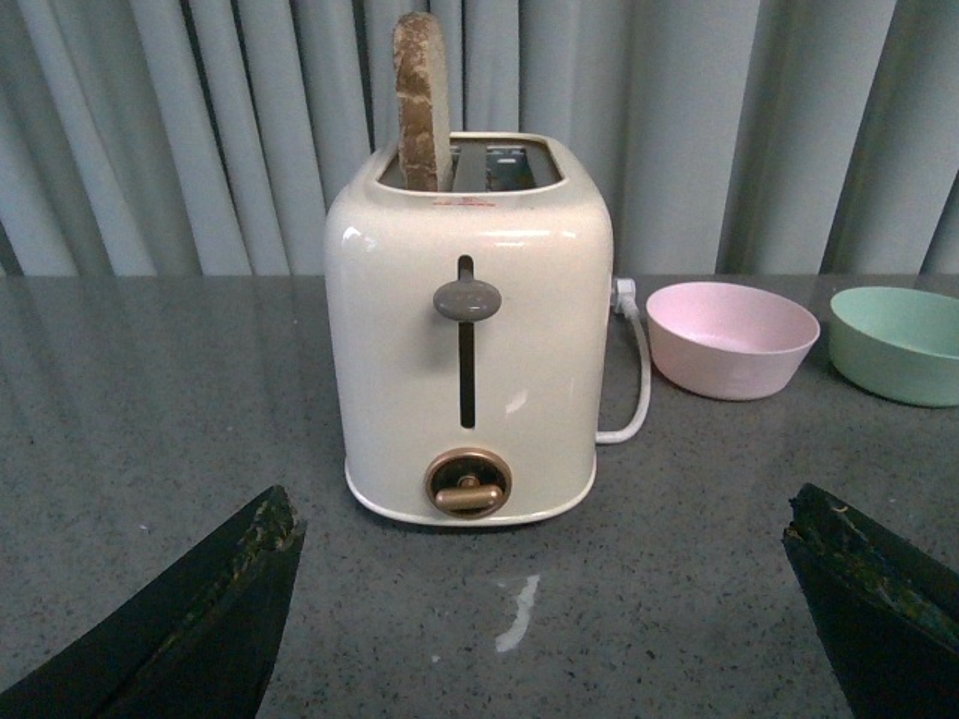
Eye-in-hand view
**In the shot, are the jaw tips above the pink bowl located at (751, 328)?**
nope

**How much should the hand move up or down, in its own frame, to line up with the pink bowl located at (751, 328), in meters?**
0.138 m down

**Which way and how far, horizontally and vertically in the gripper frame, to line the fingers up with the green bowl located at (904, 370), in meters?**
0.273 m to the right, 0.128 m down

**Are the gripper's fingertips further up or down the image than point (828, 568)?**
up

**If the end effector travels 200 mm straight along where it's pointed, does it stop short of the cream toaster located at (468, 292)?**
nope

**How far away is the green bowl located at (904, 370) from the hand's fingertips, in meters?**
0.399 m

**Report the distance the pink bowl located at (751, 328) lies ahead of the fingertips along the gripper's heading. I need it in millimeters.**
344 mm

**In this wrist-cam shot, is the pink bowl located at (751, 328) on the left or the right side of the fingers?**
right

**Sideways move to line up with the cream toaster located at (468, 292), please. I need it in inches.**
0.5 in to the left

